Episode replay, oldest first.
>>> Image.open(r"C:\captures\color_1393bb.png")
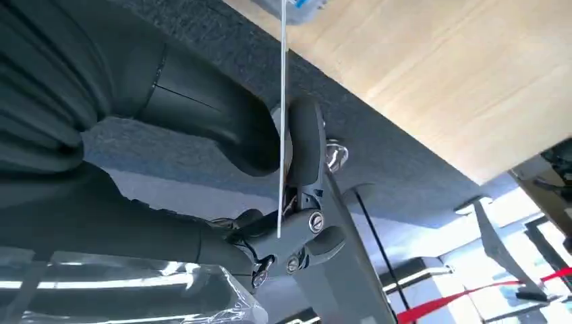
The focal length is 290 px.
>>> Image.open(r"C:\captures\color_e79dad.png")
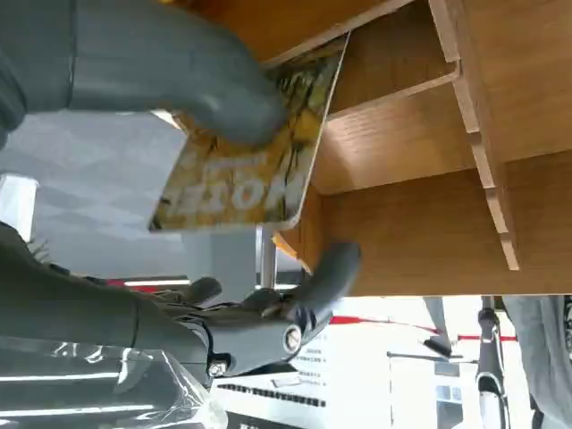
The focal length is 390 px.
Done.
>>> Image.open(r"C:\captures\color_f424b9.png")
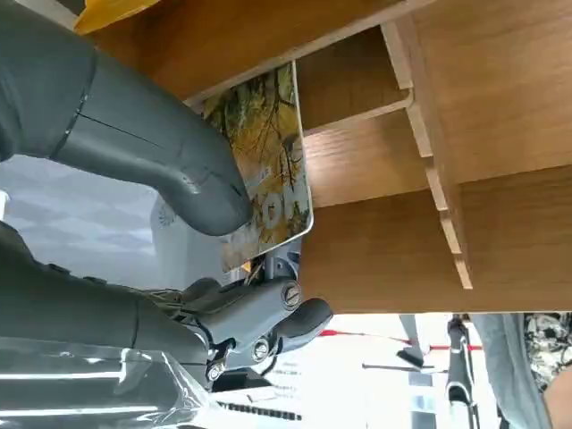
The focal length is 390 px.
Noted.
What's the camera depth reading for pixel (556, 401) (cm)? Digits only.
68.0
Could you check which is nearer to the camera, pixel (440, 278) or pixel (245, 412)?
pixel (440, 278)
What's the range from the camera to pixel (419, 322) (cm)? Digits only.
336.7
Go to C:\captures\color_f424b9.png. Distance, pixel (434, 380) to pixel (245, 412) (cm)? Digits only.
256.7
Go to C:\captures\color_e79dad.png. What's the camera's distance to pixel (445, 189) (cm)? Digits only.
20.4
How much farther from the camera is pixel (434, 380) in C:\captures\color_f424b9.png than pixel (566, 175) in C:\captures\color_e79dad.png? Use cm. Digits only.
515.6
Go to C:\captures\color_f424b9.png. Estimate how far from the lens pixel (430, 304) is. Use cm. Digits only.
19.3
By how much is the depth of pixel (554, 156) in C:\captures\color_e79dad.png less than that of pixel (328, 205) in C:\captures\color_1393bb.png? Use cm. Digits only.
99.1
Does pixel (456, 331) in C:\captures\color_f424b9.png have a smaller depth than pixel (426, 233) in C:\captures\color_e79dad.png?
No.
